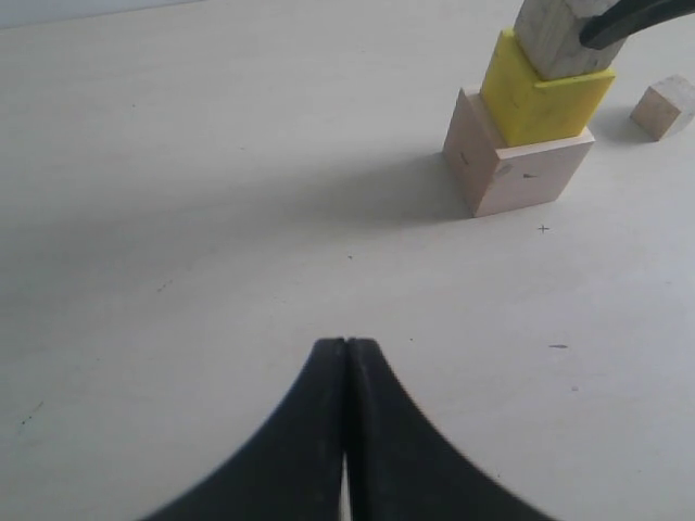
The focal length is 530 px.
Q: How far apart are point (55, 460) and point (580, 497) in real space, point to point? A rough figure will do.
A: approximately 13 inches
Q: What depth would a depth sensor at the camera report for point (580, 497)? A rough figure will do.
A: approximately 14 inches
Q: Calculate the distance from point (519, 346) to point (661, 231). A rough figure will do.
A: approximately 7 inches
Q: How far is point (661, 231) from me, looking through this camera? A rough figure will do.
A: approximately 18 inches
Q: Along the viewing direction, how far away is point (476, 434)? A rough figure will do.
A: approximately 14 inches
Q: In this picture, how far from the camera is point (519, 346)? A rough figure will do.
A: approximately 16 inches
